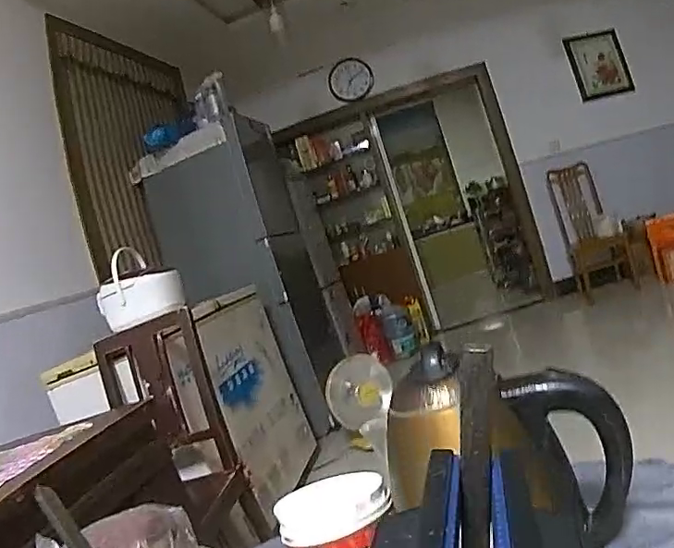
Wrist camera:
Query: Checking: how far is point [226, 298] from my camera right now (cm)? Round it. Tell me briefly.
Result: About 235 cm from the camera.
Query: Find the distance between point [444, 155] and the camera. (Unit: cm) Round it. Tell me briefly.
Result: Roughly 480 cm from the viewpoint.
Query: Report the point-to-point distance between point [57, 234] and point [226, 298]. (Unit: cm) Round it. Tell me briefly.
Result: ~84 cm
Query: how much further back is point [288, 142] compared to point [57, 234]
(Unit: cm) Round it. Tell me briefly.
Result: That's about 240 cm.
